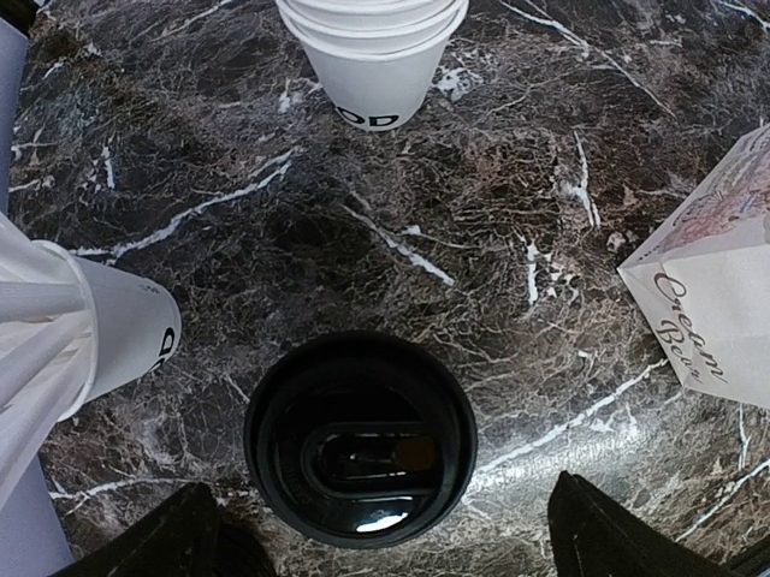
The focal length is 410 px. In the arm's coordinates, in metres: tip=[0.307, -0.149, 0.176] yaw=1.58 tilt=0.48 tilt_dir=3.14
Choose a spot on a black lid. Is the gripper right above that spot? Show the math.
Black lid: pixel (362, 426)
Where the gripper would land: (383, 457)
Gap right in the image: about -0.007 m
Gap up in the image: about 0.011 m
Image right, in the arm's axes = (cos(yaw), sin(yaw)) = (cos(1.58), sin(1.58)) = (-0.009, 1.000)
Image up, in the arm's axes = (-sin(yaw), cos(yaw)) = (-1.000, -0.009)
Move = gap right * image right + gap up * image up = -0.007 * (-0.009, 1.000) + 0.011 * (-1.000, -0.009) = (-0.011, -0.007) m
New position = tip + move = (0.307, -0.149) + (-0.011, -0.007) = (0.296, -0.156) m
Distance to move = sqrt((-0.011)^2 + (-0.007)^2) = 0.013 m
Lined up (within 0.02 m)? 0.013 < 0.02, so yes
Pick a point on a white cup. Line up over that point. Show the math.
White cup: pixel (378, 90)
Where the gripper would land: (383, 457)
Gap right in the image: about 0.002 m
Gap up in the image: about 0.160 m
Image right, in the arm's axes = (cos(yaw), sin(yaw)) = (cos(1.58), sin(1.58)) = (-0.009, 1.000)
Image up, in the arm's axes = (-sin(yaw), cos(yaw)) = (-1.000, -0.009)
Move = gap right * image right + gap up * image up = 0.002 * (-0.009, 1.000) + 0.160 * (-1.000, -0.009) = (-0.160, 0.001) m
New position = tip + move = (0.307, -0.149) + (-0.160, 0.001) = (0.147, -0.148) m
Distance to move = sqrt((-0.160)^2 + 0.001^2) = 0.160 m
Lined up before the move (within 0.02 m)? 0.160 >= 0.02, so no
